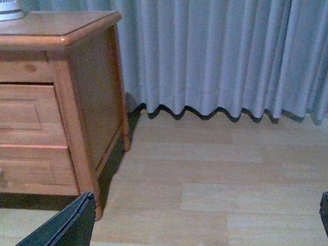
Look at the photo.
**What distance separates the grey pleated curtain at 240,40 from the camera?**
The camera is 106.7 cm from the grey pleated curtain at 240,40.

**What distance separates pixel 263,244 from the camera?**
The camera is 68.4 cm from pixel 263,244.

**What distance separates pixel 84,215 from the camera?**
The camera is 9.1 cm from pixel 84,215.

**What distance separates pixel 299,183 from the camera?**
The camera is 89.0 cm from pixel 299,183.

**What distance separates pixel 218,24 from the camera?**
The camera is 103.9 cm from pixel 218,24.

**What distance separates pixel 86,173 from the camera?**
The camera is 66.3 cm from pixel 86,173.

